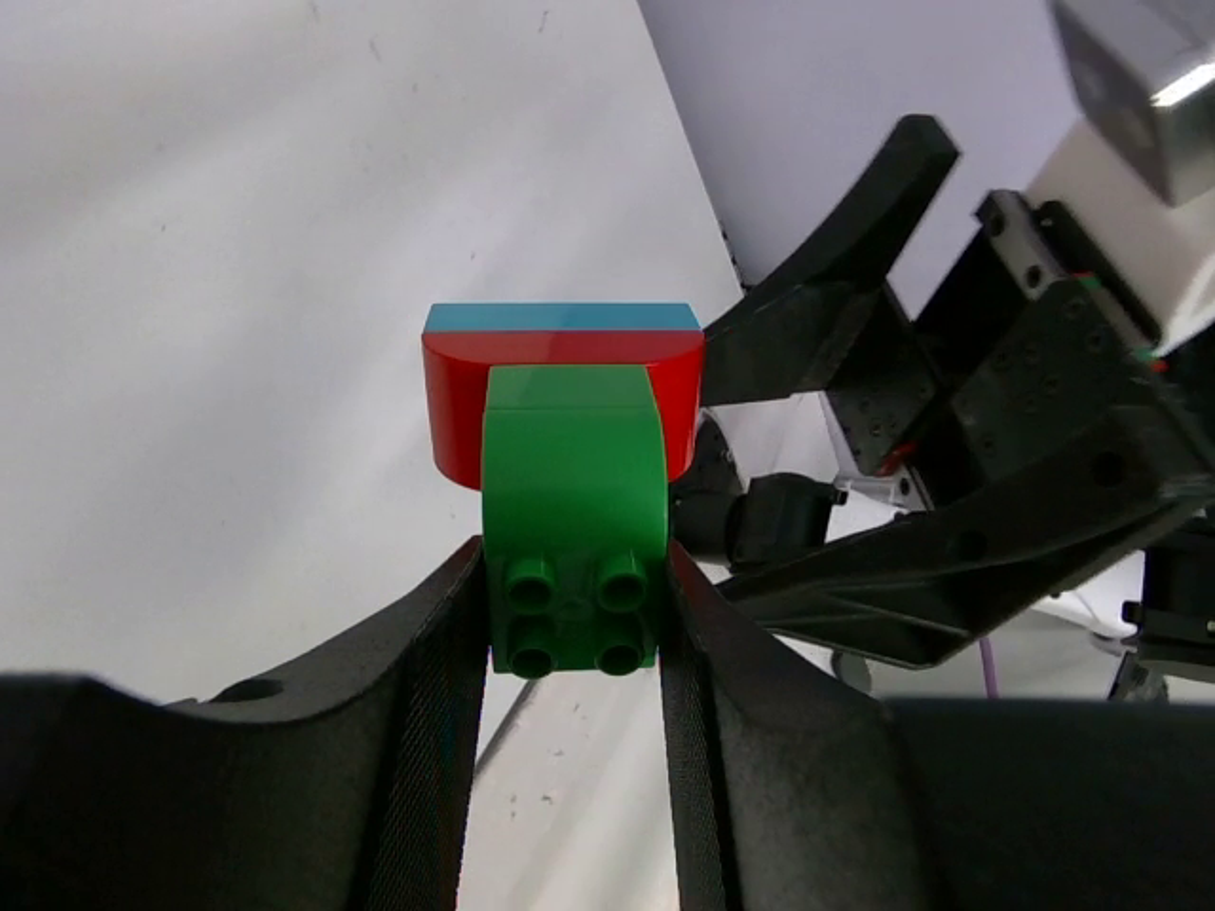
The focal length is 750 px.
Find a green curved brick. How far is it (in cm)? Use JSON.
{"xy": [572, 450], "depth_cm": 12.9}
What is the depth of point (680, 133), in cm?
63.1
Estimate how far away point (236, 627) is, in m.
0.357
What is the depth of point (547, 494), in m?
0.124
